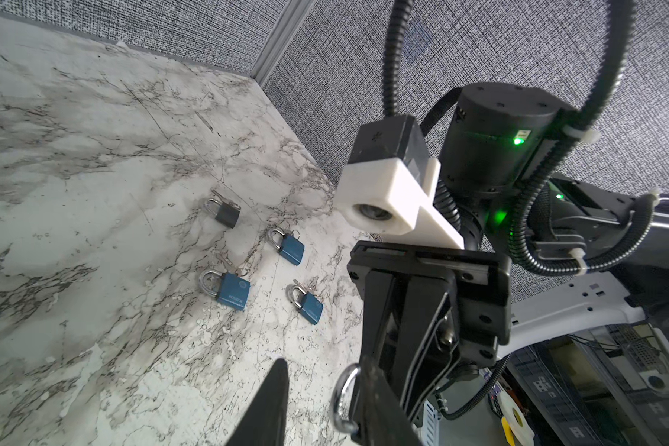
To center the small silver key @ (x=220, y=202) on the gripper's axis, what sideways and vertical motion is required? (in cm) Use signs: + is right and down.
[-15.5, 5.1]
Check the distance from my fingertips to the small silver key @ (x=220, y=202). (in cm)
34.5
